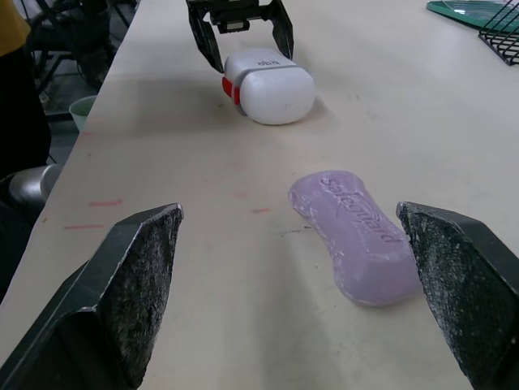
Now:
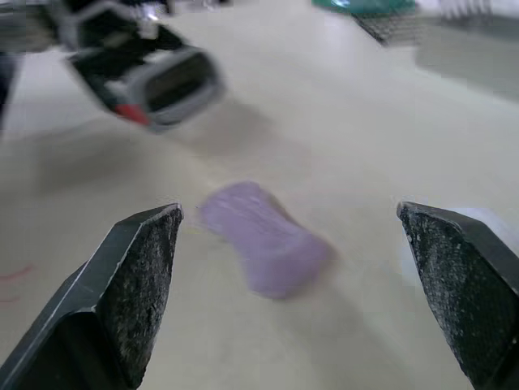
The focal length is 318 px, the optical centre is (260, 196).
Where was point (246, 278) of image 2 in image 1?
[340, 275]
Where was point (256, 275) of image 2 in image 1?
[353, 275]
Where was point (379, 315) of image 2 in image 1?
hidden
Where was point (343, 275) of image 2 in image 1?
hidden
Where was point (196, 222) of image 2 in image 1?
[288, 200]
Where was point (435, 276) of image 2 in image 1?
on the gripper
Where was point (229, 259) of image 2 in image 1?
[323, 249]
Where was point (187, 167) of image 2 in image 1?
[281, 143]
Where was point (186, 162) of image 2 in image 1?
[281, 138]
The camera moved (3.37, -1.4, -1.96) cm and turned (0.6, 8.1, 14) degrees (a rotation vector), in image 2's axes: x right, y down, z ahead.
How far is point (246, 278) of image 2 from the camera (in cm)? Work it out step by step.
Match in image 1: (340, 275)
Lens distortion: small
Corrected for the turn = (340, 275) rotated by (-0.6, -8.1, -14) degrees = (311, 260)
Disparity in x = 311 - 246 = 65 px
Pixels from centre = 311 - 260 = 51 px
Depth = (focal length × move right - pixels from centre × move ahead) / disparity = (318 × 3.37 - 51 × (-1.96)) / 65 = (1071.66 - (-99.96)) / 65 = 1171.62 / 65 = 18.0 cm
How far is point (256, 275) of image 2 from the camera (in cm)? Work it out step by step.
Match in image 1: (353, 275)
Lens distortion: small
Corrected for the turn = (353, 275) rotated by (-0.6, -8.1, -14) degrees = (322, 257)
Disparity in x = 322 - 256 = 66 px
Pixels from centre = 322 - 260 = 62 px
Depth = (focal length × move right - pixels from centre × move ahead) / disparity = (318 × 3.37 - 62 × (-1.96)) / 66 = (1071.66 - (-121.52)) / 66 = 1193.18 / 66 = 18.1 cm
